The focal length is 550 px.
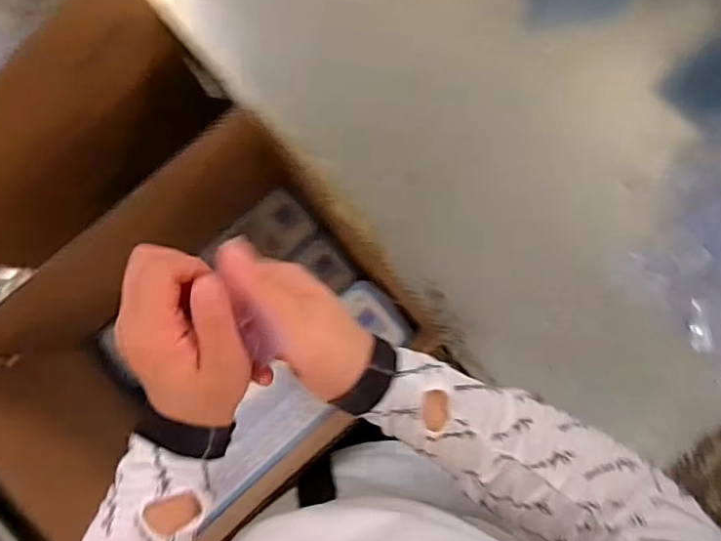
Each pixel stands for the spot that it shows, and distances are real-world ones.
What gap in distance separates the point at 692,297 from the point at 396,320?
1.054 ft

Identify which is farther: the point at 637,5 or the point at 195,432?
the point at 637,5

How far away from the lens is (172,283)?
307 millimetres

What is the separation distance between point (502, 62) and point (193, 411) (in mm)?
713

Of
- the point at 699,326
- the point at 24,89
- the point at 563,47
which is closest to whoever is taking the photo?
the point at 24,89

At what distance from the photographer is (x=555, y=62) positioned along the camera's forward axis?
31.23 inches

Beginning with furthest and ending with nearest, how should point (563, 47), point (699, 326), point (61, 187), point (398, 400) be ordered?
point (563, 47) → point (61, 187) → point (699, 326) → point (398, 400)

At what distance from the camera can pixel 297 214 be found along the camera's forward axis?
0.751m

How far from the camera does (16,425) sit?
0.548 metres

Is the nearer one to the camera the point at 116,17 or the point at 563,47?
the point at 116,17

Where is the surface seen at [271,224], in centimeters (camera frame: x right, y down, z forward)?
(-11.6, -6.1, 74.5)

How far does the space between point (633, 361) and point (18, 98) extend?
2.154ft

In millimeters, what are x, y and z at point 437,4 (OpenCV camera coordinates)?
(116, -394, 817)

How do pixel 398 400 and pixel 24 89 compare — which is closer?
pixel 398 400

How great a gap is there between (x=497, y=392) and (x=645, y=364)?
1.019 feet

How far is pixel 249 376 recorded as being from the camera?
1.126ft

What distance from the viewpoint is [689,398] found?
57.7 cm

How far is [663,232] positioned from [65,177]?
0.671m

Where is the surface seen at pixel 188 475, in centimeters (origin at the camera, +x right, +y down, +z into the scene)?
(-10.3, 12.4, 34.0)

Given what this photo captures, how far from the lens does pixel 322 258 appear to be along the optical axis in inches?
29.92

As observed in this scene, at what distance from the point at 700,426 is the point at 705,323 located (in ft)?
0.368

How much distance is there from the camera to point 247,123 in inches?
19.00

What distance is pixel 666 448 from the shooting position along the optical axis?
1.880ft
